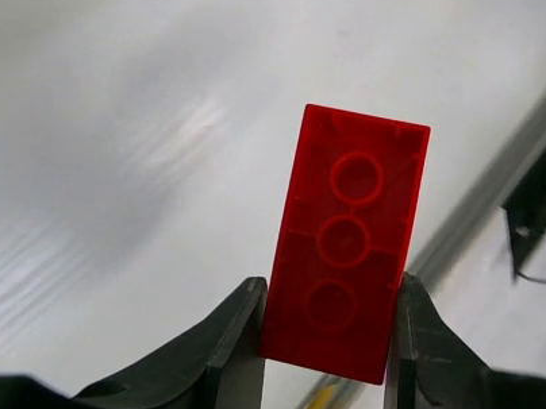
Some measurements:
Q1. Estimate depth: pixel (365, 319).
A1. 5.0 inches

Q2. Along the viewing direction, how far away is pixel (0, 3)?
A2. 8.0 inches

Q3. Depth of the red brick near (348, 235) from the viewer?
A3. 5.1 inches

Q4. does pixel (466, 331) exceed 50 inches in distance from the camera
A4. No

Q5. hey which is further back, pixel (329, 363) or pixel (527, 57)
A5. Pixel (527, 57)

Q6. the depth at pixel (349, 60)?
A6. 12.6 inches

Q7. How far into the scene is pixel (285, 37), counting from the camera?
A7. 11.3 inches

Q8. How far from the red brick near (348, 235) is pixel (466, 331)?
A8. 17.1 inches

